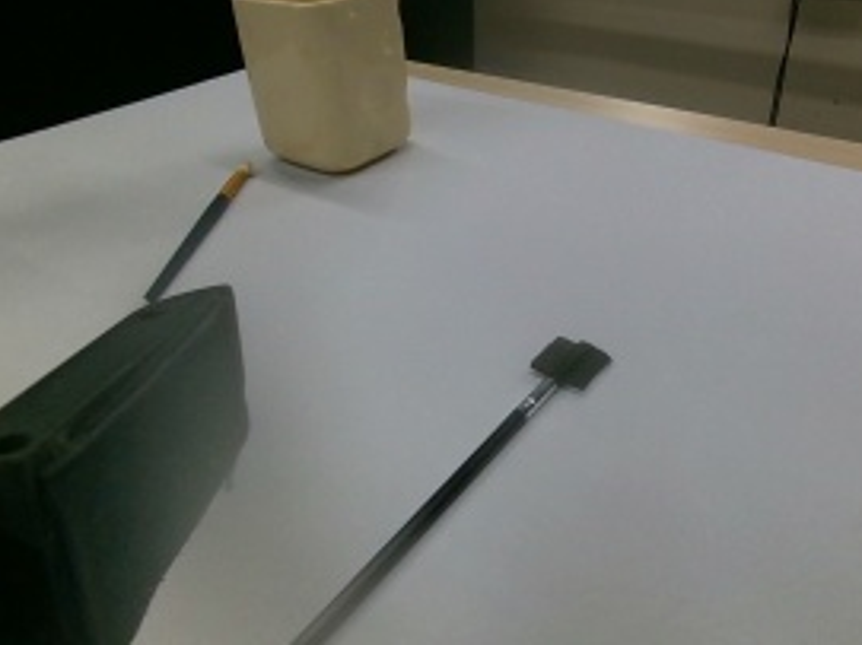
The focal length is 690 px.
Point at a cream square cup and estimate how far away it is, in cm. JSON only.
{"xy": [316, 20], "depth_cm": 39.8}
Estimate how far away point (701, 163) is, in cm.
45.0
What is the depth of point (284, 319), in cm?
31.9
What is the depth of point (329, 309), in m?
0.324
